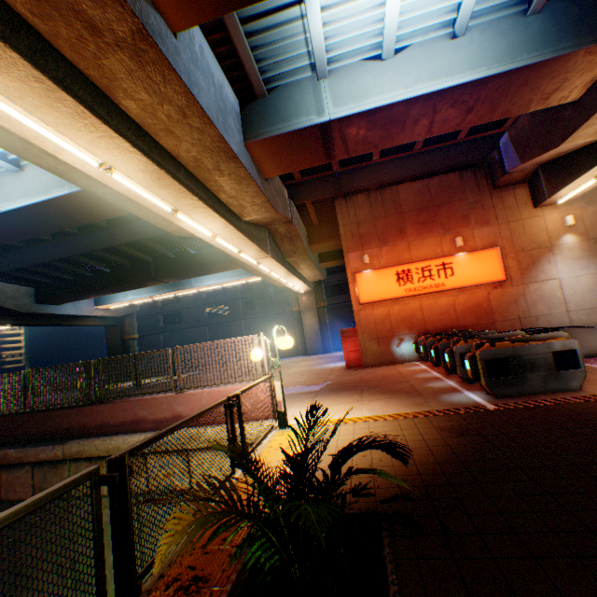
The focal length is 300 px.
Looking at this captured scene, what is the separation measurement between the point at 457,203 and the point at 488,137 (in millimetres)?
3631

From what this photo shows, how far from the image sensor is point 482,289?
1401 centimetres

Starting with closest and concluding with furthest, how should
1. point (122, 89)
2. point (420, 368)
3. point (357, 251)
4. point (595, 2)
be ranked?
point (122, 89) → point (595, 2) → point (420, 368) → point (357, 251)

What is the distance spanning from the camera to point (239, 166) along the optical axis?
8.23m

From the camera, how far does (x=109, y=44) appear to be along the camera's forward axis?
4598 mm

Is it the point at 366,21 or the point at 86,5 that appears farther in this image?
the point at 366,21

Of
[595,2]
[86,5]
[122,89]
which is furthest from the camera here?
[595,2]

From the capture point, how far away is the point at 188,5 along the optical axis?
497 centimetres

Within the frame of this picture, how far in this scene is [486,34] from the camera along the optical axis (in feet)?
24.8

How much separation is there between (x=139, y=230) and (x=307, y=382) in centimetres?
1384

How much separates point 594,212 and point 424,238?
7233mm

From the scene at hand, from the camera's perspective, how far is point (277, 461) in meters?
4.91

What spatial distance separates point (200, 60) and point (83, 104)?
279 centimetres

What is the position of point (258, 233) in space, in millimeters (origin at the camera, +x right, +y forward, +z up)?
(-1828, 13766, 2990)

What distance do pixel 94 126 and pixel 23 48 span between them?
52.4 inches

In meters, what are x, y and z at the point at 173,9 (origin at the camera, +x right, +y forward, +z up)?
(-2.09, 5.01, 4.84)

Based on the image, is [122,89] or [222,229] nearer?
[122,89]

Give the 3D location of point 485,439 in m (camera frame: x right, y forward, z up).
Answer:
(2.86, 4.56, -2.16)

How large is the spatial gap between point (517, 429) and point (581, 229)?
44.9 ft

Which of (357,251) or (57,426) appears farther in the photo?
(357,251)

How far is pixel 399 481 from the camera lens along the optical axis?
1.78 m

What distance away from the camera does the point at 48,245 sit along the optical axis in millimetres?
19453

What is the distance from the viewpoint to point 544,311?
44.0 ft
